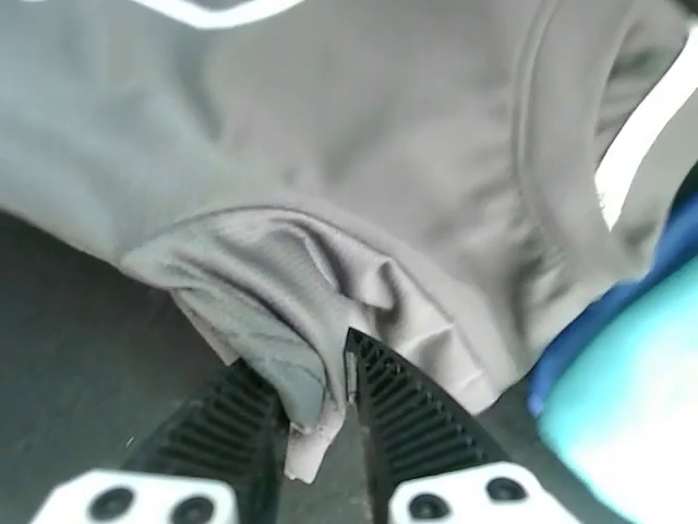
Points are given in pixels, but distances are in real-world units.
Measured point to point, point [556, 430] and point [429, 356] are 4 cm apart.
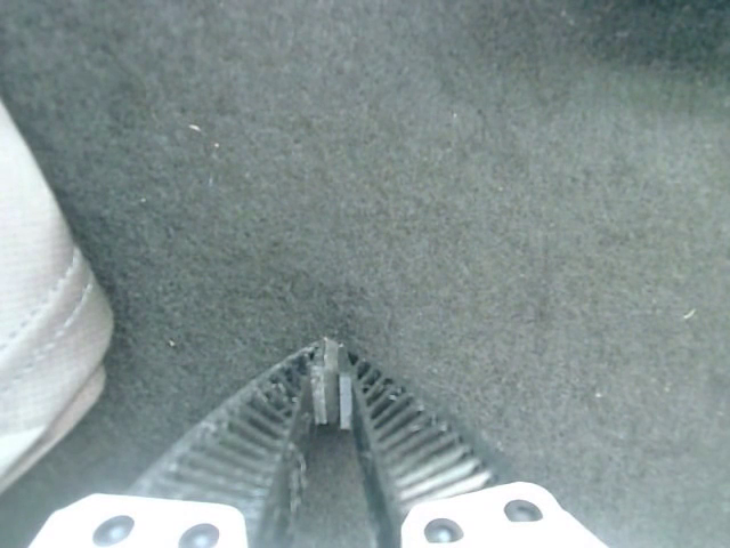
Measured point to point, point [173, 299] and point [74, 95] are 5 cm apart.
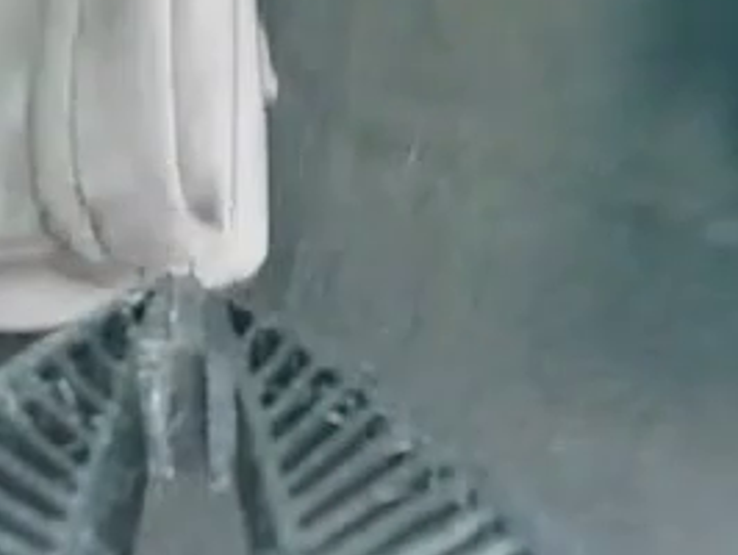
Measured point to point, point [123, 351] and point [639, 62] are 12 cm apart.
